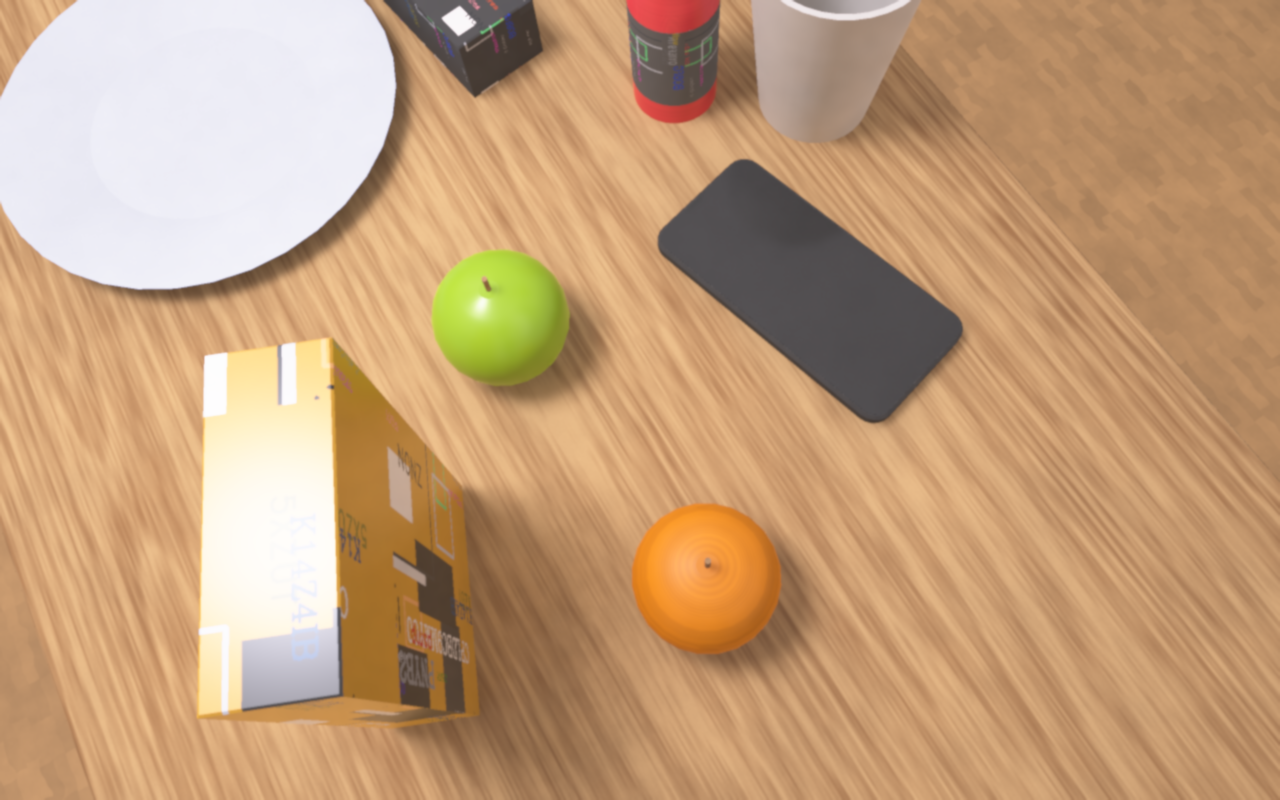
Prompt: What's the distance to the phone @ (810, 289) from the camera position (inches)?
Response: The depth is 18 inches.

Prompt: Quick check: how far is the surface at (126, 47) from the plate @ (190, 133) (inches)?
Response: approx 3 inches

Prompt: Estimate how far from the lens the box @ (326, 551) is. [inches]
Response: Depth: 10 inches.

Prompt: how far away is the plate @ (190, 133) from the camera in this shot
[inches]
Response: I'd say 20 inches.

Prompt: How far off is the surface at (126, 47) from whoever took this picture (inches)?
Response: Its depth is about 21 inches.

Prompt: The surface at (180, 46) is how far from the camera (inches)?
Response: Estimated at 21 inches.

